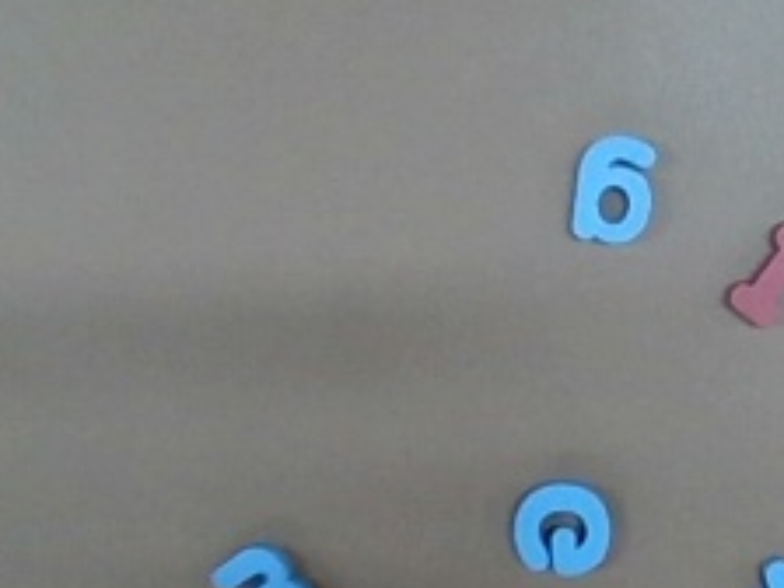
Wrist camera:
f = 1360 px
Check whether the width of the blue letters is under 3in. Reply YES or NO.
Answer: YES.
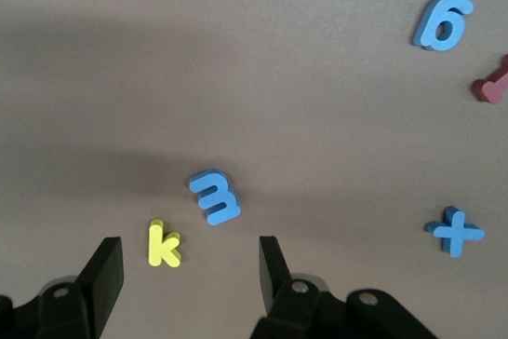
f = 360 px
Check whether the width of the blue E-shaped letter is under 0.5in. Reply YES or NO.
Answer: NO.
